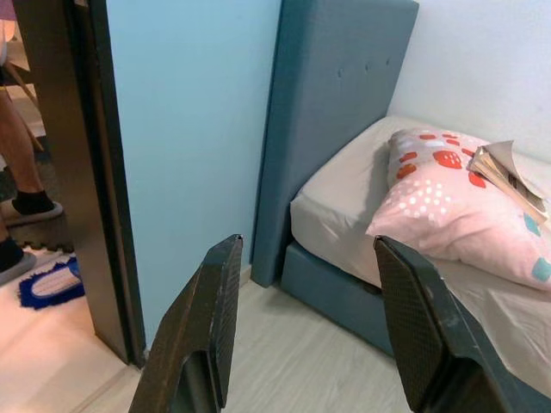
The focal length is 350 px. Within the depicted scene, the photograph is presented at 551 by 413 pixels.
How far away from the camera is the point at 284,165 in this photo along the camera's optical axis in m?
0.909

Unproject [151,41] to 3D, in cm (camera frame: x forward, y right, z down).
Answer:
(52.5, -19.0, -24.1)

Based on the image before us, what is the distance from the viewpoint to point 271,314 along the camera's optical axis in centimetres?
108.8

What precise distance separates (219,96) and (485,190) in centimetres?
59.8

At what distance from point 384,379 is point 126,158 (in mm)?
885

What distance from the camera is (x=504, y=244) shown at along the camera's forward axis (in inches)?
27.64

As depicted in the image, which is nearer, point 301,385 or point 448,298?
point 448,298

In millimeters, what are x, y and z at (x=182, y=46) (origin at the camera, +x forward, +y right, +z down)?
(572, -156, -255)

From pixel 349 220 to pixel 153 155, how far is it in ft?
1.633

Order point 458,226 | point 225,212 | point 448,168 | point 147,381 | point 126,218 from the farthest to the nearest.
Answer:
point 225,212 → point 448,168 → point 458,226 → point 126,218 → point 147,381

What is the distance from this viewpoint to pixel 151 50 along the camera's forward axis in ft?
1.742

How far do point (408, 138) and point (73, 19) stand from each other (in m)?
0.857

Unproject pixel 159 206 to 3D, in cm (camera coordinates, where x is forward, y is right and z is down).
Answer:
(68.9, -23.1, 1.0)

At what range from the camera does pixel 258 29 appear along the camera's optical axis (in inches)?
28.05

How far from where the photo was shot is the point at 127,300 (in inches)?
28.92

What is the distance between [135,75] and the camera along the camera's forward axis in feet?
1.731

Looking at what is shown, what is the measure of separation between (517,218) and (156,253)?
29.88 inches

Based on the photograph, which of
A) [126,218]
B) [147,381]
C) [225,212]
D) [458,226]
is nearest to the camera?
[147,381]

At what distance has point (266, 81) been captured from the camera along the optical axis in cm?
81.3

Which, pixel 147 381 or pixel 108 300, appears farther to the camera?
pixel 108 300

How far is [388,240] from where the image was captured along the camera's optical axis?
4.14 inches

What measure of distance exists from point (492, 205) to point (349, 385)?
589 mm

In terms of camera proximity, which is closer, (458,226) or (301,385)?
(458,226)
